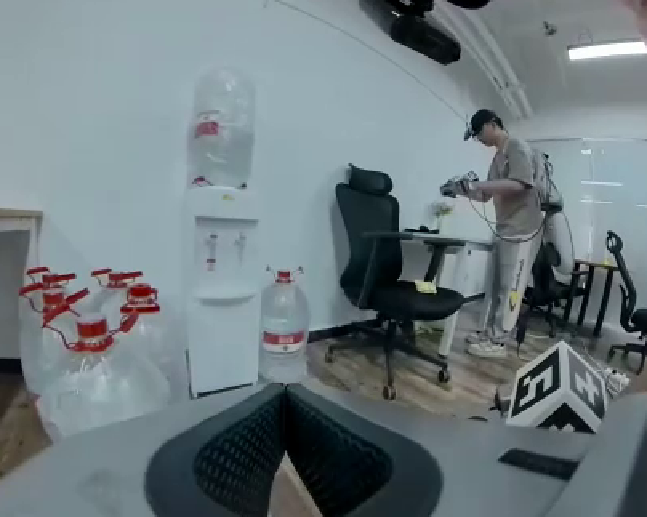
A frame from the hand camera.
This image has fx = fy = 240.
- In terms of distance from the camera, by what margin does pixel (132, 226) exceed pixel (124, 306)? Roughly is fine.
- 12 inches.
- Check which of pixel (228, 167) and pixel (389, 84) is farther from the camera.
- Pixel (389, 84).
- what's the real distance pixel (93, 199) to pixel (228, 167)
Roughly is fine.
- 23 inches.
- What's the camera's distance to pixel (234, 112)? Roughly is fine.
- 31 inches.
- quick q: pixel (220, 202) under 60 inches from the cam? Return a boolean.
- True
